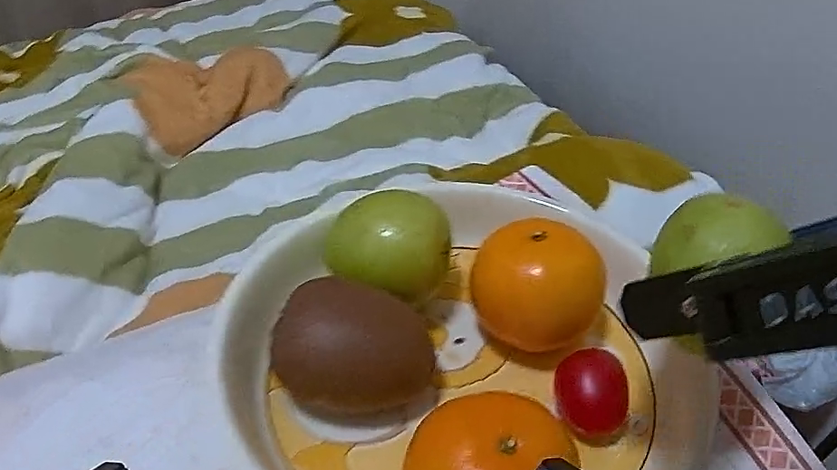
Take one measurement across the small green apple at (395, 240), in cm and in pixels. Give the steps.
True size ≈ 5.2 cm
Opposite edges: (335, 218), (449, 261)
Size in pixels = √((449 − 335)² + (261 − 218)²) = 122 px
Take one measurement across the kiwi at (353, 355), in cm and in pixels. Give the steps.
True size ≈ 6.5 cm
Opposite edges: (272, 331), (436, 380)
Size in pixels = √((436 − 272)² + (380 − 331)²) = 171 px
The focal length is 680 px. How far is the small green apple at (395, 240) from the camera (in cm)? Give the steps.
Depth = focal length × true size / size in pixels = 680 × 5.2 / 122 = 29.0 cm
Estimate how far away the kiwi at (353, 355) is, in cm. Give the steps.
Depth = focal length × true size / size in pixels = 680 × 6.5 / 171 = 25.8 cm
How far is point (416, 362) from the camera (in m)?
0.254
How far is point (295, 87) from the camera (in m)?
0.849
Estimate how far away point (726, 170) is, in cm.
71.7
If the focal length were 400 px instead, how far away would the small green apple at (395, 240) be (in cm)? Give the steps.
Depth = focal length × true size / size in pixels = 400 × 5.2 / 122 = 17.0 cm
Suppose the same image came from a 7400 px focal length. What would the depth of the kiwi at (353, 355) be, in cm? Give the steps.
Depth = focal length × true size / size in pixels = 7400 × 6.5 / 171 = 281.3 cm
